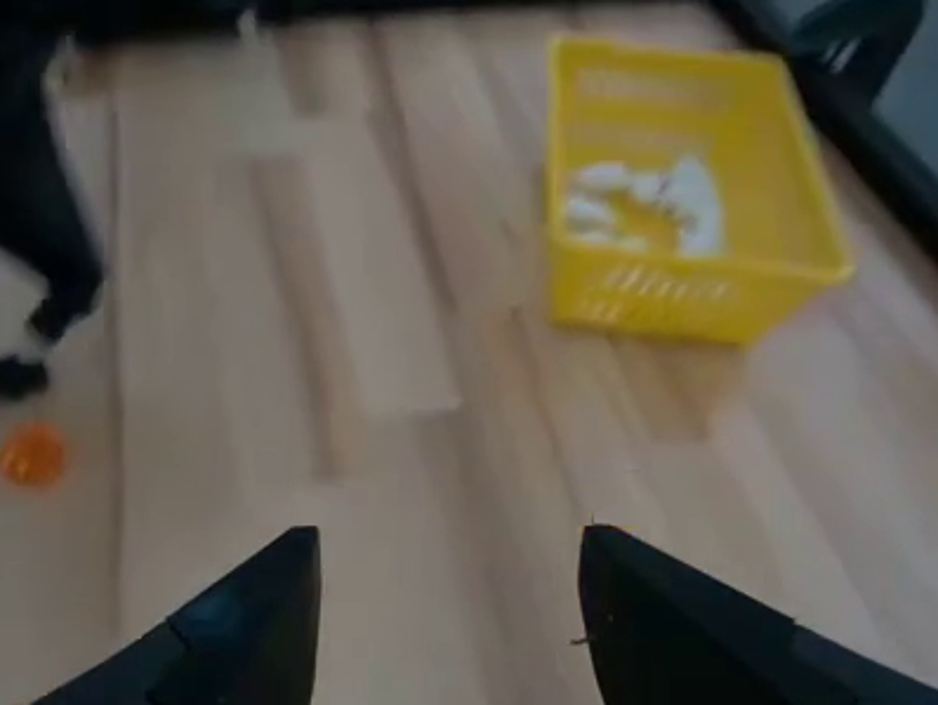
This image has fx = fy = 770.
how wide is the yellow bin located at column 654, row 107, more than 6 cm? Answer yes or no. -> yes
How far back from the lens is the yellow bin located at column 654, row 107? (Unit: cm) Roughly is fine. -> 38
